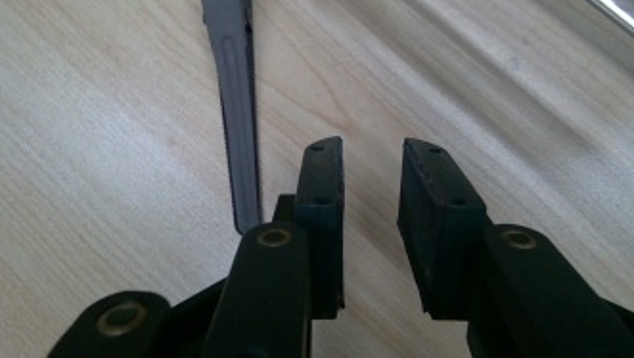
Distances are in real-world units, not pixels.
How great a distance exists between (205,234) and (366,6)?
0.09 meters

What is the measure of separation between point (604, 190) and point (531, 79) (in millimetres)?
40

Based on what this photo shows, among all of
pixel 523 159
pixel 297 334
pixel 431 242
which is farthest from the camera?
pixel 523 159

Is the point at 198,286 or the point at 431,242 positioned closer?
the point at 431,242

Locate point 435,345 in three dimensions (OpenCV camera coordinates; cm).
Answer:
(3.6, 5.0, 12.6)

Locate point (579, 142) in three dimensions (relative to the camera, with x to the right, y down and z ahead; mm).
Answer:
(80, -11, 122)

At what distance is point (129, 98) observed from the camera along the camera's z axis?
13.4 cm

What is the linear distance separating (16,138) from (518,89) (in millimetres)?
159

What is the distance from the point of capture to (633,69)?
4.72 inches

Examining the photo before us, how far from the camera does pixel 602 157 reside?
121mm

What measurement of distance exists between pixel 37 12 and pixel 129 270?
0.292 feet

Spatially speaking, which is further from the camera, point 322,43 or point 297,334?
point 322,43

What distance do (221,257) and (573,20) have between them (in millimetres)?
131

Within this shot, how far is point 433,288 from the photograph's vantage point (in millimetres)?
78

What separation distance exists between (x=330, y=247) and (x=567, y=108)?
93 mm

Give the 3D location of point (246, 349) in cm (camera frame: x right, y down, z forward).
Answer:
(-0.8, 2.0, 5.1)

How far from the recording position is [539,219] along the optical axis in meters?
0.12

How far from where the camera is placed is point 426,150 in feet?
0.30

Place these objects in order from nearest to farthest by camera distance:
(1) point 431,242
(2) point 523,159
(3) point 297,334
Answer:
(3) point 297,334, (1) point 431,242, (2) point 523,159

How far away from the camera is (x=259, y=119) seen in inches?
5.12

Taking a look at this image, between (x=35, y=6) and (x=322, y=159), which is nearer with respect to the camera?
(x=322, y=159)

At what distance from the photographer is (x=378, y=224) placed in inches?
4.99

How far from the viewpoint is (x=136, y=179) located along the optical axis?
0.13m
